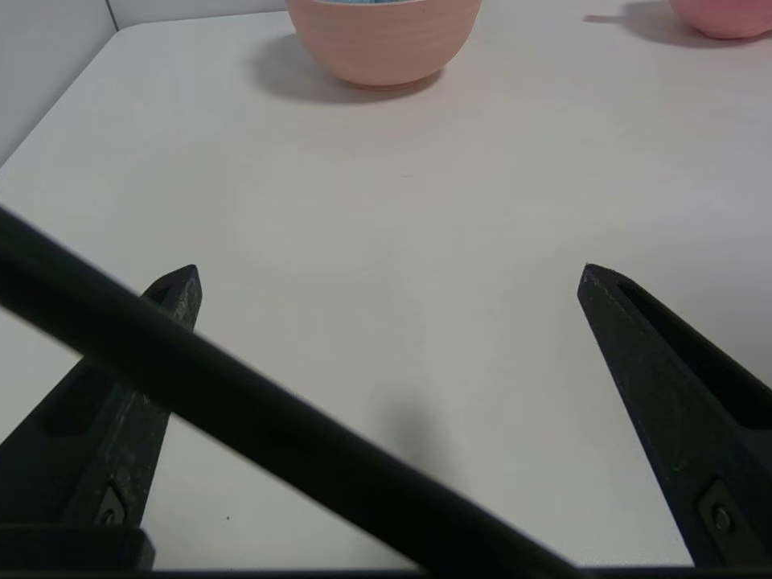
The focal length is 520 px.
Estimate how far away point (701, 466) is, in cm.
8.1
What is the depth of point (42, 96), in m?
0.416
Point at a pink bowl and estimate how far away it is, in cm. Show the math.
Position in the image: (383, 45)
Endpoints: (303, 45), (462, 45)
Apparent size = 462 − 303 = 159 px
Real size ≈ 11.2 cm
Distance = focal length × real size / apparent size = 520 × 11.2 / 159 = 36.6 cm
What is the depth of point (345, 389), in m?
0.208
